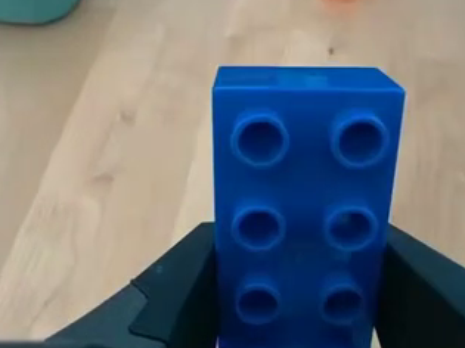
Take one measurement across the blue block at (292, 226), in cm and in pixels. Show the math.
Physical size ≈ 3.0 cm
Edges: (216, 226), (386, 226)
Apparent size = 386 - 216 = 170 px
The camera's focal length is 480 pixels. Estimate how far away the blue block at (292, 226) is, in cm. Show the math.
Distance from the camera = focal length × physical size / apparent size = 480 × 3.0 / 170 = 8.5 cm
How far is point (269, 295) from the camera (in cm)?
9.0
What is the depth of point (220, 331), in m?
0.092
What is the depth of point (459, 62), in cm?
33.3
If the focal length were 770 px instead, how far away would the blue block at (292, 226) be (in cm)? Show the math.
Distance from the camera = focal length × physical size / apparent size = 770 × 3.0 / 170 = 13.6 cm
